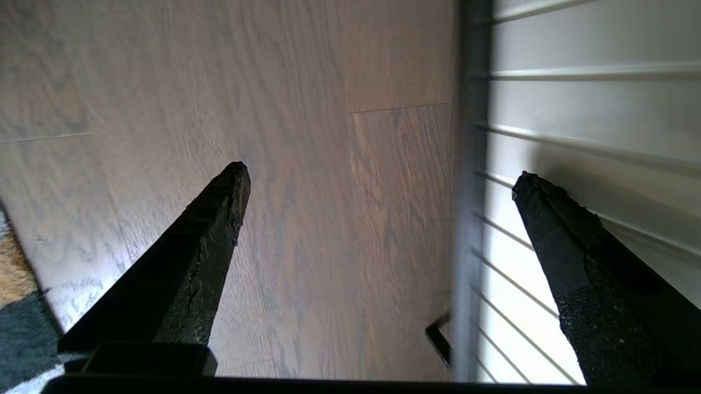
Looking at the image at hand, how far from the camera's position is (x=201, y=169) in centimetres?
37.7

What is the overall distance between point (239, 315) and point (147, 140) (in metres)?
0.235

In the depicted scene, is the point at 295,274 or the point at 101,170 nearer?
the point at 101,170

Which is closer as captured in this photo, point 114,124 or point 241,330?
point 114,124

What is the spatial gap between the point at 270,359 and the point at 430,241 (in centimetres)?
27.3

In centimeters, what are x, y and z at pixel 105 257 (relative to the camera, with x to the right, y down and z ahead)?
(-27.0, 6.5, 37.9)

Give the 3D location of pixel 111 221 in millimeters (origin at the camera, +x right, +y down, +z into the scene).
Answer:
(-257, 25, 369)

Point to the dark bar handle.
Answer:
[468, 191]

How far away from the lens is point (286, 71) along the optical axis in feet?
1.208

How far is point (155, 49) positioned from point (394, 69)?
0.245 meters

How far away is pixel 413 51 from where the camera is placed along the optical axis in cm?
39.5

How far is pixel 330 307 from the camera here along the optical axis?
1.563 feet

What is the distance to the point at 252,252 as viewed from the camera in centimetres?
42.3

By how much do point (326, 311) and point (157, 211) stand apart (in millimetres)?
245

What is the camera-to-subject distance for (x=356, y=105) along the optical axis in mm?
398

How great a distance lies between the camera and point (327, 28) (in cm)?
36.5

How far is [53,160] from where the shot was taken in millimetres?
338
